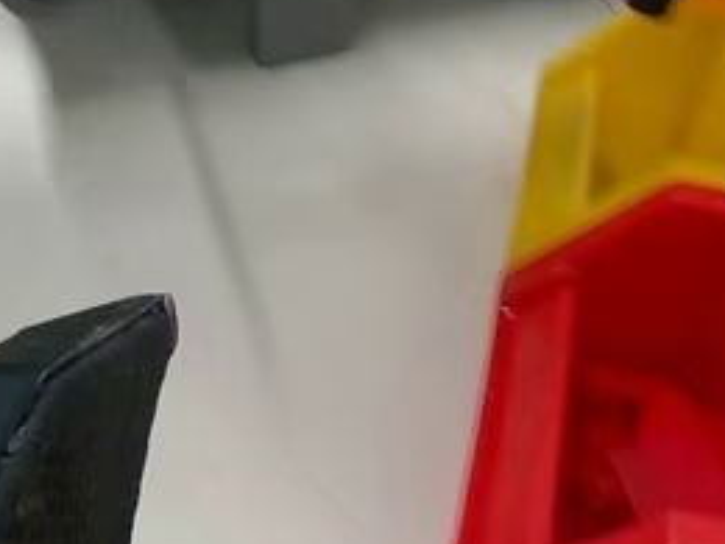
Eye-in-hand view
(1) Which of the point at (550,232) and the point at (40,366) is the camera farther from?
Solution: The point at (550,232)
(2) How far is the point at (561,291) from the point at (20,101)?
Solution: 23.7 cm
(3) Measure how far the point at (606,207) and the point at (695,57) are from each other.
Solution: 11.9 cm
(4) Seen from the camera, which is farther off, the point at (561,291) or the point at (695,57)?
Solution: The point at (695,57)
